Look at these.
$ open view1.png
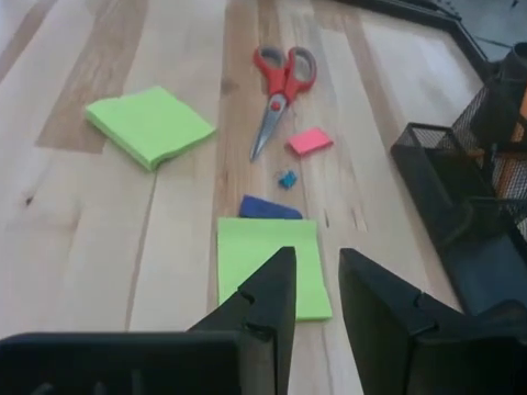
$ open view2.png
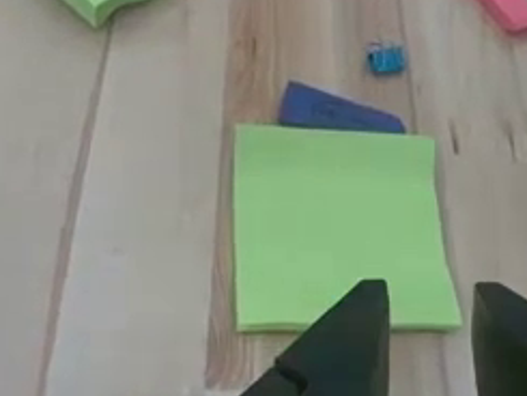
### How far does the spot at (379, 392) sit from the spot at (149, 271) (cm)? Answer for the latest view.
about 15.6 cm

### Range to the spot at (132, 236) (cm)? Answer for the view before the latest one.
about 24.6 cm

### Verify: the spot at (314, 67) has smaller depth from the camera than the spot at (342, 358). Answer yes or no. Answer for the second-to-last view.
no

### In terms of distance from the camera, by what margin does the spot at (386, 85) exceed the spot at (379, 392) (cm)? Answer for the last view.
about 20.7 cm

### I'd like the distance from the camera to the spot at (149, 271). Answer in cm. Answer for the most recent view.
about 22.8 cm

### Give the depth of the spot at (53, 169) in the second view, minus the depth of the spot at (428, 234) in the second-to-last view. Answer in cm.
-6.7 cm

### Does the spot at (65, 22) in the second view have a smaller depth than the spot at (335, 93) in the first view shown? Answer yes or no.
yes

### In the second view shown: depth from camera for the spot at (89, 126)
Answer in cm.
about 25.2 cm

